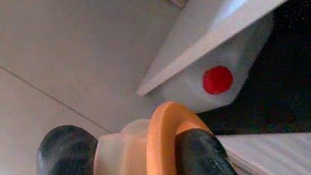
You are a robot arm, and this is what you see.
object width the red cap at (215, 80)	46 millimetres.
estimated depth of the red cap at (215, 80)	465 millimetres.
